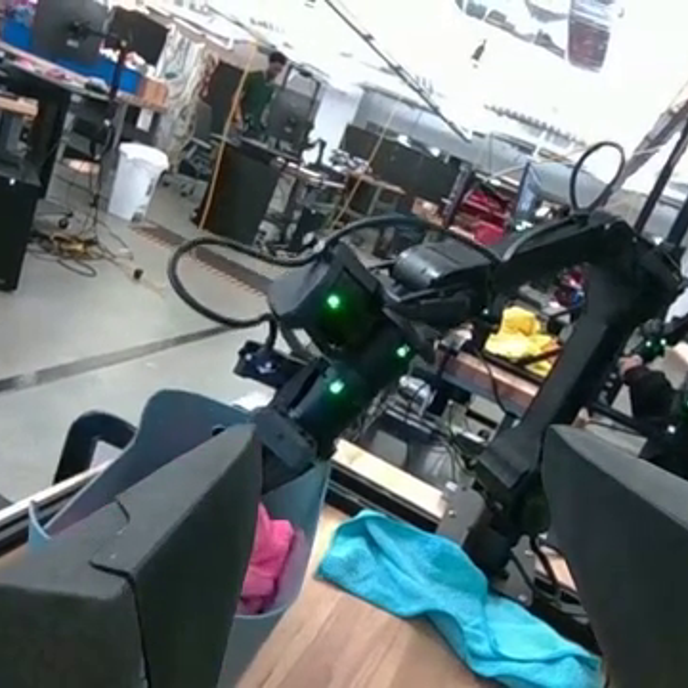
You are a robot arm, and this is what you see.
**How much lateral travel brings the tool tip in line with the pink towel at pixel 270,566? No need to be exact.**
3 inches left

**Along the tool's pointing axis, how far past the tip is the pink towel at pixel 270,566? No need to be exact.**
approximately 12 inches

